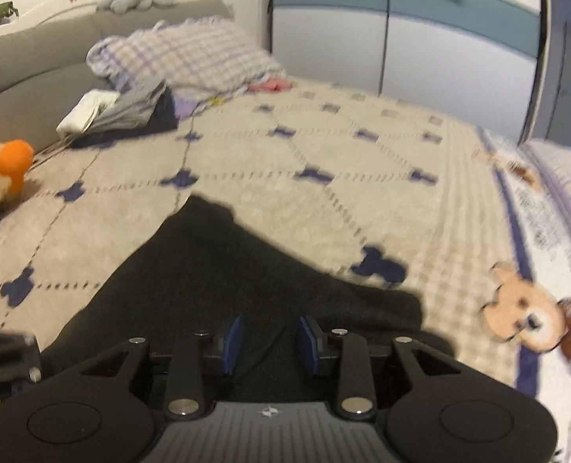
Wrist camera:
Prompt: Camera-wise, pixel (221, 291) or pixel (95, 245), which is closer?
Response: pixel (221, 291)

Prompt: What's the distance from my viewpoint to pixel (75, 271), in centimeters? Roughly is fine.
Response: 26 centimetres

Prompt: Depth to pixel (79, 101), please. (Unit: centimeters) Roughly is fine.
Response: 63 centimetres

